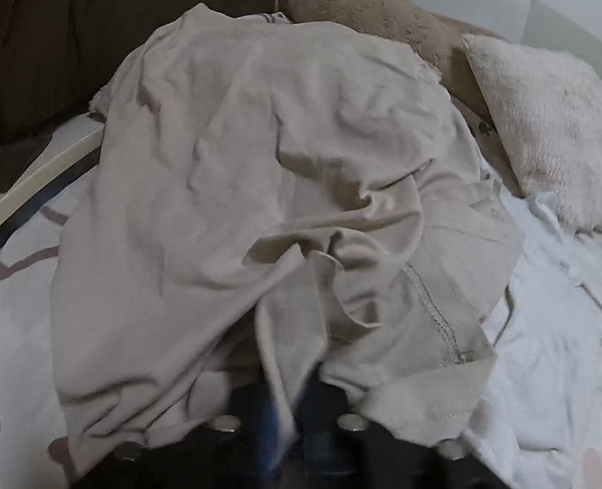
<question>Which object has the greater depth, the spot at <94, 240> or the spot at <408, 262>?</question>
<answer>The spot at <94, 240>.</answer>
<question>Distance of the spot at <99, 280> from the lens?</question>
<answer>174 mm.</answer>
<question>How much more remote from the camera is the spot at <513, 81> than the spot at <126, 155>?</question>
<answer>128 mm.</answer>
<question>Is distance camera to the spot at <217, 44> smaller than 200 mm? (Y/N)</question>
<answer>N.</answer>
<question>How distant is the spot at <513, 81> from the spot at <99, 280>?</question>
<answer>572 mm.</answer>
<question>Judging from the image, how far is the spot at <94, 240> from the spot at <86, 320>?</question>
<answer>70 mm.</answer>
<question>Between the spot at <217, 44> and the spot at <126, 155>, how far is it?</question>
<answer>164 mm.</answer>
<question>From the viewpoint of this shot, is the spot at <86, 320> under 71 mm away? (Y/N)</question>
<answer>N.</answer>
